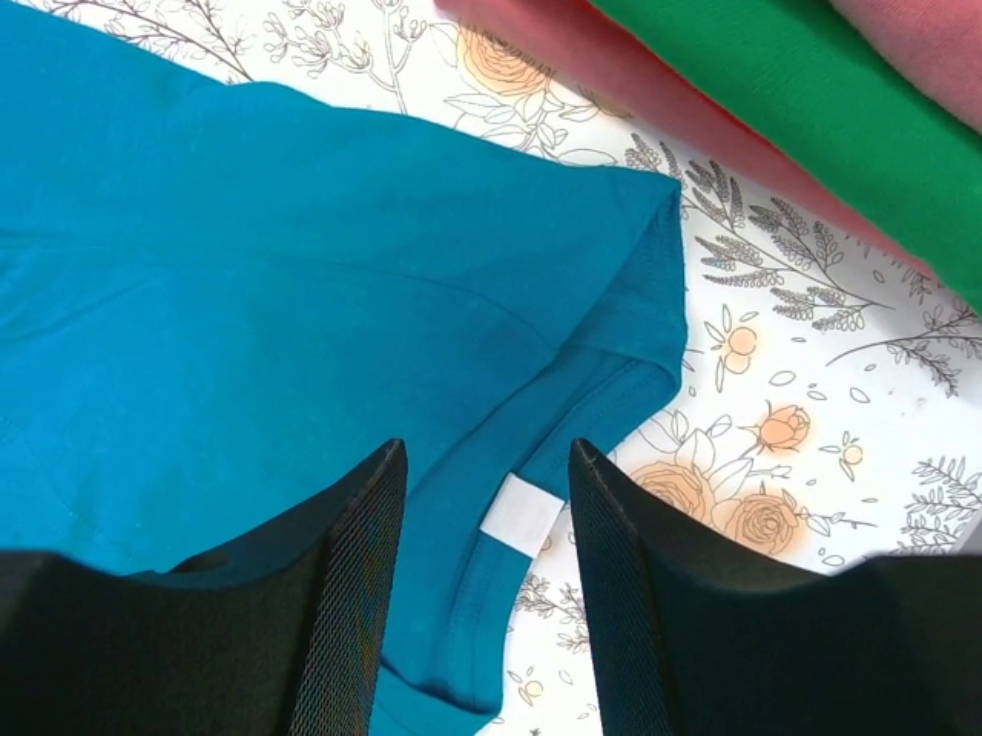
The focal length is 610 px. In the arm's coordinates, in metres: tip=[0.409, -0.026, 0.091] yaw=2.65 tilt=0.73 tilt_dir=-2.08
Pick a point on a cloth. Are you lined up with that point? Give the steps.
Cloth: pixel (786, 65)
Going straight down, the gripper lands at: (486, 399)
Offset right in the image ≈ 0.072 m
Offset up in the image ≈ 0.093 m
Image right, in the arm's axes = (cos(yaw), sin(yaw)) = (cos(2.65), sin(2.65)) = (-0.882, 0.472)
Image up, in the arm's axes = (-sin(yaw), cos(yaw)) = (-0.472, -0.882)
Move = offset right * image right + offset up * image up = 0.072 * (-0.882, 0.472) + 0.093 * (-0.472, -0.882) = (-0.107, -0.048) m
Goal = tip + move = (0.409, -0.026) + (-0.107, -0.048) = (0.302, -0.074) m
Distance to move = sqrt((-0.107)^2 + (-0.048)^2) = 0.117 m
Lined up (within 0.02 m)? 0.117 >= 0.02, so no
